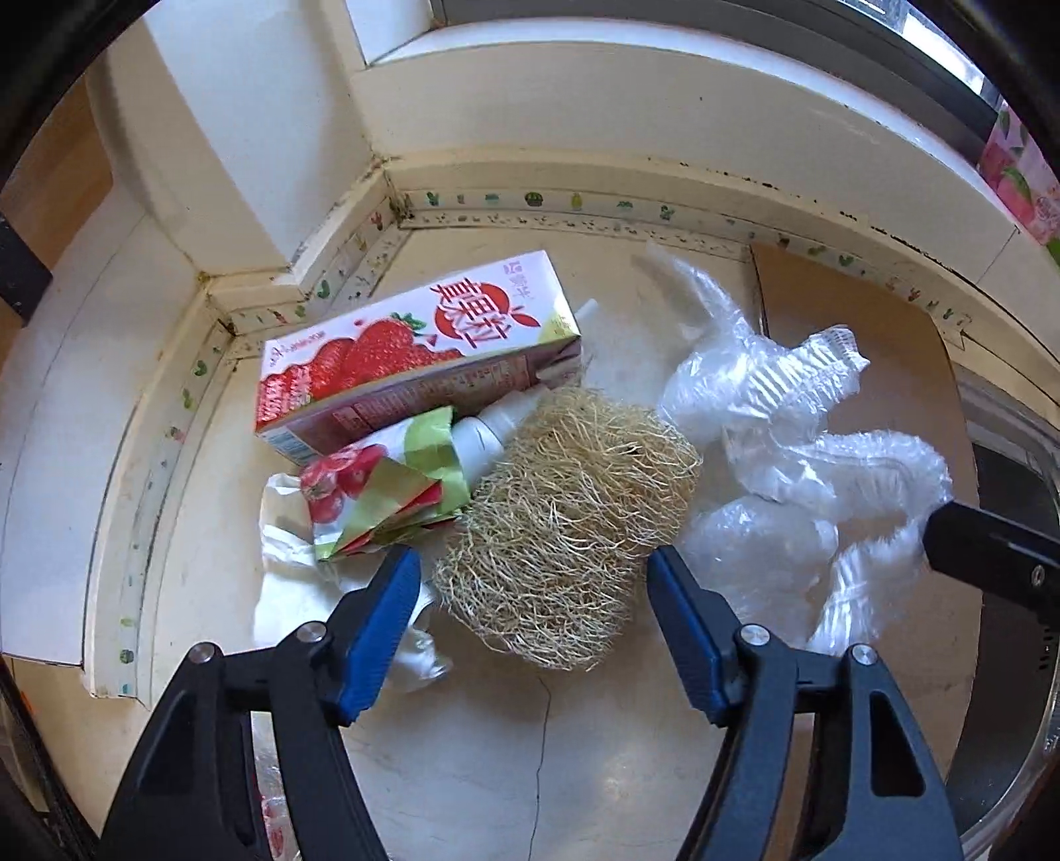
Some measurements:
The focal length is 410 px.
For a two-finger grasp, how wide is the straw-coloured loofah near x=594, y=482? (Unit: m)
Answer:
Around 0.054 m across.
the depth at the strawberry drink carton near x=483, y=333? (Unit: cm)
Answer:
The camera is 14.5 cm from the strawberry drink carton near x=483, y=333.
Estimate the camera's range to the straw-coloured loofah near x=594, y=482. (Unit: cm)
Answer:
It's roughly 11.5 cm from the lens.
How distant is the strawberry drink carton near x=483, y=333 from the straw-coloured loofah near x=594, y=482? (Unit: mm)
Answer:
I get 69 mm.
